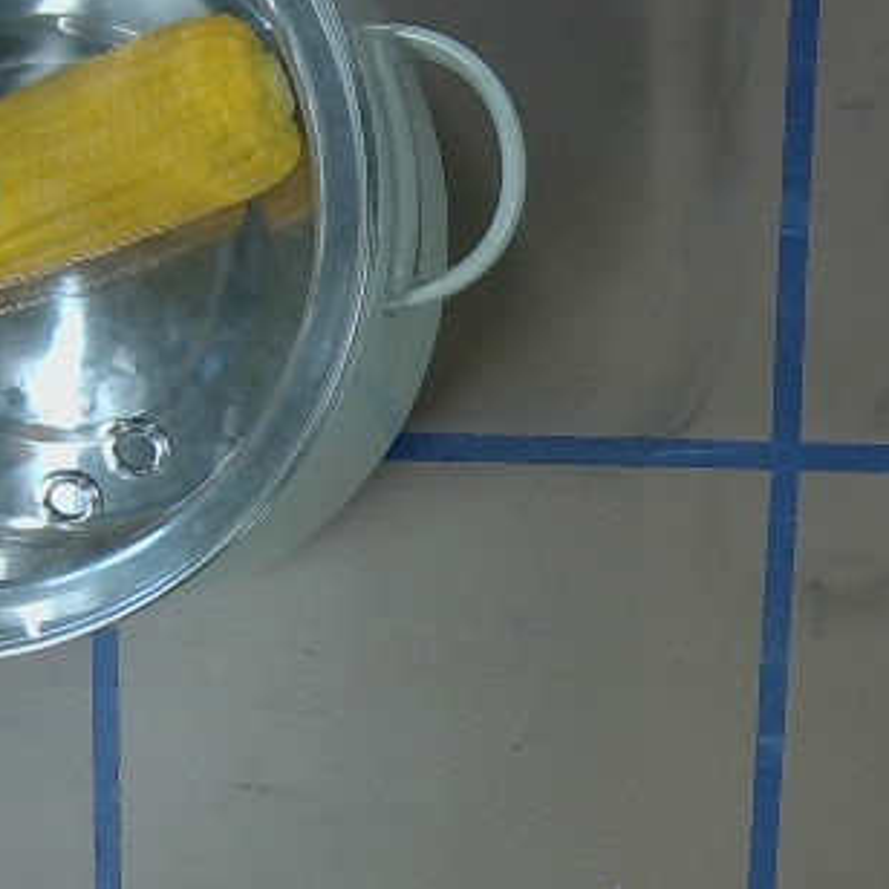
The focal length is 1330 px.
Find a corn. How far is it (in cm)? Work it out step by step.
Location: (119, 151)
Opposite edges: (79, 66), (143, 239)
Size in the image = √((143 - 79)² + (239 - 66)²) = 184 px
Actual size ≈ 5.0 cm
Distance from the camera = focal length × actual size / size in the image = 1330 × 5.0 / 184 = 36.1 cm
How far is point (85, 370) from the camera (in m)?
0.42
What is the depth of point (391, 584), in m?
0.48
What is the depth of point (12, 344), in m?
0.42
